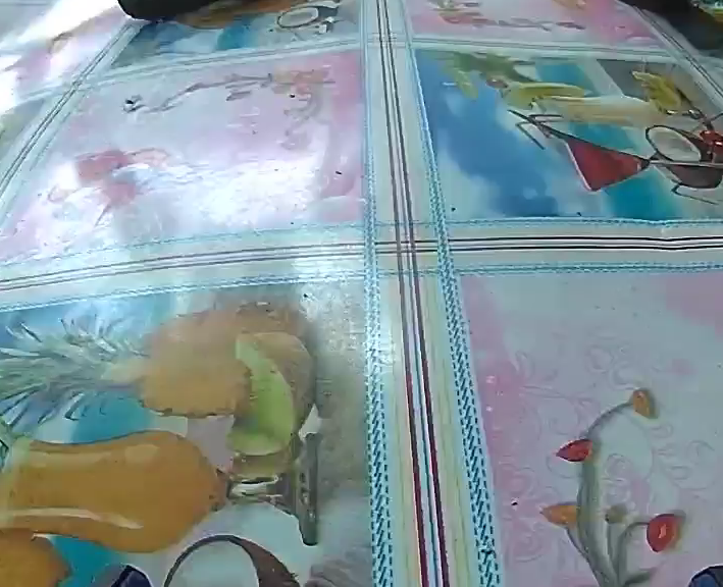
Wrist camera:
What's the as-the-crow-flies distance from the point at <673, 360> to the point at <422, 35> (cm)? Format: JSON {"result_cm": 20.4}
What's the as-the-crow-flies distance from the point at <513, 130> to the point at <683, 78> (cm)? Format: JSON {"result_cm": 10.8}
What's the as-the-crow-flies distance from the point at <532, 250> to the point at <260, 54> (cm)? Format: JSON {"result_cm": 17.3}
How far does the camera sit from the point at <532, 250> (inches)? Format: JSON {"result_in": 6.7}
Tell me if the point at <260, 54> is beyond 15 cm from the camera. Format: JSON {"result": true}
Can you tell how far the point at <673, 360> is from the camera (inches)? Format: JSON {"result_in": 5.5}
